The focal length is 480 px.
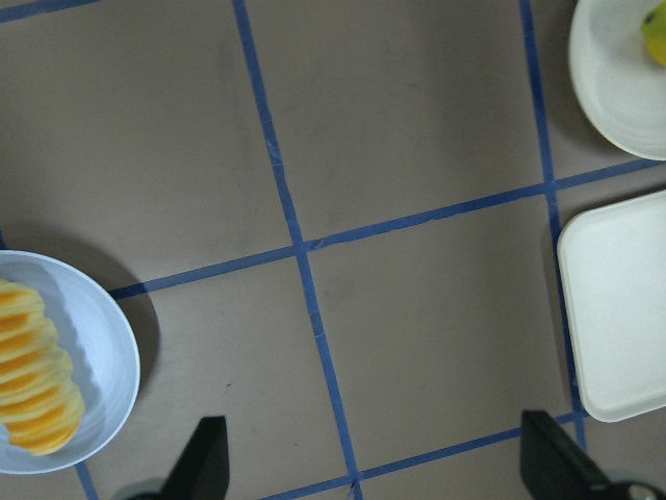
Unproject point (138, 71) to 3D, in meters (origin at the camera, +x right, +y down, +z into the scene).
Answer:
(-0.164, -0.143, 0.392)

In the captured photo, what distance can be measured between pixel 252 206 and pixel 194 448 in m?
0.31

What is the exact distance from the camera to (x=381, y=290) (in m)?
0.45

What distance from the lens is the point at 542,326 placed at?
47.4 cm

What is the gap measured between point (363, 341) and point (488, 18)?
1.012ft

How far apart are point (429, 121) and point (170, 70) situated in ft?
0.73

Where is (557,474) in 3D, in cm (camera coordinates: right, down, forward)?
(5.5, 5.7, 12.1)

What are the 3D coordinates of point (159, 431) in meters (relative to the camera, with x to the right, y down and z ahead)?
(-0.170, 0.175, 0.454)

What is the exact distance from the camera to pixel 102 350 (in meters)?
0.43

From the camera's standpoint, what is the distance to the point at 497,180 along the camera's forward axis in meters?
0.44

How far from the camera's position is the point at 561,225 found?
456 millimetres

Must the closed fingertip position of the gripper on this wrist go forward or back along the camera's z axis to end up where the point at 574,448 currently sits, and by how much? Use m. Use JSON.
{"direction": "back", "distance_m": 0.039}

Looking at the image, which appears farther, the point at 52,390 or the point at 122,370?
the point at 122,370

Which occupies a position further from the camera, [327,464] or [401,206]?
[327,464]

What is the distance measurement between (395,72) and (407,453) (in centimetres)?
36.6

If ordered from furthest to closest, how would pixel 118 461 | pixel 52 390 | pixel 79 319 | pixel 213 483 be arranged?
pixel 118 461
pixel 79 319
pixel 52 390
pixel 213 483

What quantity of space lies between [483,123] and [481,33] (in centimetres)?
7.6

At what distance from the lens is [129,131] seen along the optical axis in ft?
1.31

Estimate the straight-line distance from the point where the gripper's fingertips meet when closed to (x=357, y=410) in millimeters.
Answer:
326

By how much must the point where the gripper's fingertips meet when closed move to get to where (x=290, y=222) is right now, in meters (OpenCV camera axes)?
(-0.054, -0.082, 0.269)

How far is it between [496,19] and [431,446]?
407 millimetres

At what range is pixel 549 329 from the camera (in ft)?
1.56

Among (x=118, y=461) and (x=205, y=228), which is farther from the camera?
(x=118, y=461)

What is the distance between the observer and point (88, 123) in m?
0.40

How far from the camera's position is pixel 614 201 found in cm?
45.7

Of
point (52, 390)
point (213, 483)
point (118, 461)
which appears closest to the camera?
point (213, 483)

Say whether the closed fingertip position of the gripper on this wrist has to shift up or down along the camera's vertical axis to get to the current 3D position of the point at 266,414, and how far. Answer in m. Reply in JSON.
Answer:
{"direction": "down", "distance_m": 0.100}
